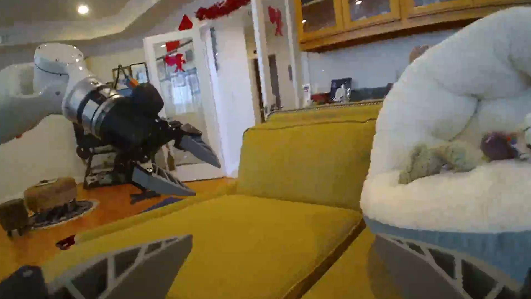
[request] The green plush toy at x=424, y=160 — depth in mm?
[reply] 372 mm.
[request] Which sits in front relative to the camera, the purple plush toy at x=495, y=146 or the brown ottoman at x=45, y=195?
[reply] The purple plush toy.
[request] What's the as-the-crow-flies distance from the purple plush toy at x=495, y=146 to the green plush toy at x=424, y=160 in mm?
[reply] 99 mm.
